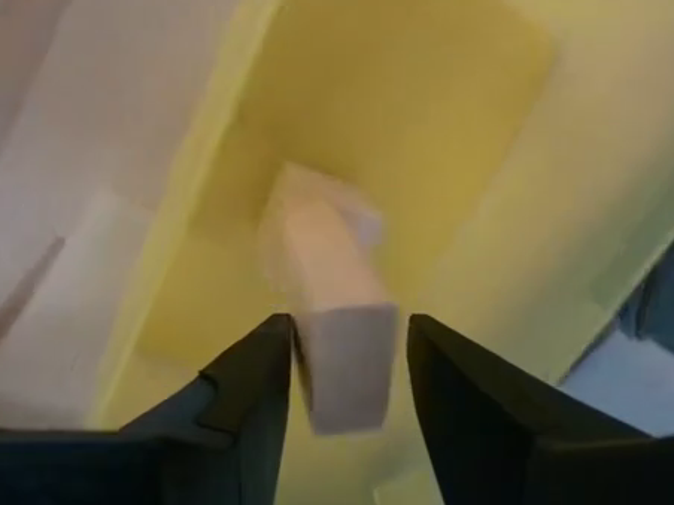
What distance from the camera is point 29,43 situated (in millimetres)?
124

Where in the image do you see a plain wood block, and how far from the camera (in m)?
(333, 318), 0.091 m

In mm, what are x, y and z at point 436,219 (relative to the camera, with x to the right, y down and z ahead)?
(39, -13, 194)

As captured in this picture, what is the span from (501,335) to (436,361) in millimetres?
99

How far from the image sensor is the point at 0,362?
0.540ft

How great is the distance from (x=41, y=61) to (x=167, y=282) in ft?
0.257

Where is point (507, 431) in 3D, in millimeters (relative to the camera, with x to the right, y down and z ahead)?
(23, 24, 66)

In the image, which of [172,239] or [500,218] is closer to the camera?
[172,239]

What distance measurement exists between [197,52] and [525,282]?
0.446 feet

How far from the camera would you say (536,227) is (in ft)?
0.602

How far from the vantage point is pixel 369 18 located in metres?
0.149

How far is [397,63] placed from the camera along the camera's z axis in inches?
6.25

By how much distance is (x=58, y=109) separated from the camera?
13.4 cm

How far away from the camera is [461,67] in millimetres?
167

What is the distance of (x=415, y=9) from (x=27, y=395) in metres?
0.193

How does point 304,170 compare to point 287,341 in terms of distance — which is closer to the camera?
point 287,341

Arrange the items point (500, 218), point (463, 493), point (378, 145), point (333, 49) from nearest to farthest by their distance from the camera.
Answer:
point (463, 493)
point (333, 49)
point (378, 145)
point (500, 218)

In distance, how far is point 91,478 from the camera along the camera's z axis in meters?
0.034
